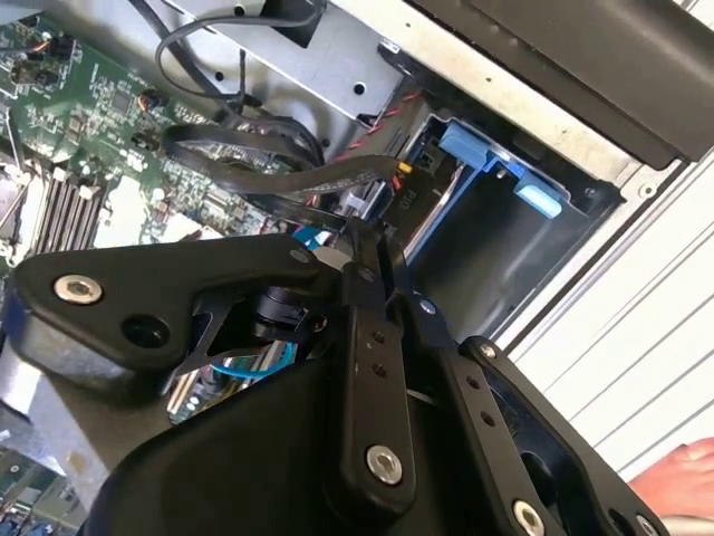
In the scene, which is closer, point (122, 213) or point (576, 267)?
point (576, 267)

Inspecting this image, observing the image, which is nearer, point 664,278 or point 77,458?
point 77,458

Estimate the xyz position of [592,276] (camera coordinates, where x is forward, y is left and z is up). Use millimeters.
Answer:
(323, -175, -8)

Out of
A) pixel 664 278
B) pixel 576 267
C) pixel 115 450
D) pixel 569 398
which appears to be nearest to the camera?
pixel 115 450

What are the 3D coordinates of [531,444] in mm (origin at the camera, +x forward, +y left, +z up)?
(99, -40, -41)

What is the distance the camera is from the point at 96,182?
0.320m

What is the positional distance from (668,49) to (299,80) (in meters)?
0.140

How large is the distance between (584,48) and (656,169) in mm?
43

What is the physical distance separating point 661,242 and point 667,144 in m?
0.216

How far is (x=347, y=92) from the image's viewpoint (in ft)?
0.658

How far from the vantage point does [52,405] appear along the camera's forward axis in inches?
2.55

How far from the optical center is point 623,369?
13.92 inches

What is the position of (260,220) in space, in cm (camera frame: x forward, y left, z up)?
(31.7, 6.8, 3.3)

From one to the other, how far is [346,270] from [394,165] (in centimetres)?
5.2

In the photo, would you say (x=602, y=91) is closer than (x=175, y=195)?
Yes

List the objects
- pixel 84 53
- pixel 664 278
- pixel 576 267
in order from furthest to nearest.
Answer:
pixel 664 278 → pixel 84 53 → pixel 576 267

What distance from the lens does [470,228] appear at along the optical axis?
0.265 metres

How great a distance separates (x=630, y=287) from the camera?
0.323m

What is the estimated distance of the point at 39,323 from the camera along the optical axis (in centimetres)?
6.3

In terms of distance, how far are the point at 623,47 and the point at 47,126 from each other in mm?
348

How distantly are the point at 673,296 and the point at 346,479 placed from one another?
35.1cm

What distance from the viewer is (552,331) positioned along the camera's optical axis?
1.139 feet

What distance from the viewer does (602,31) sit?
11.9cm
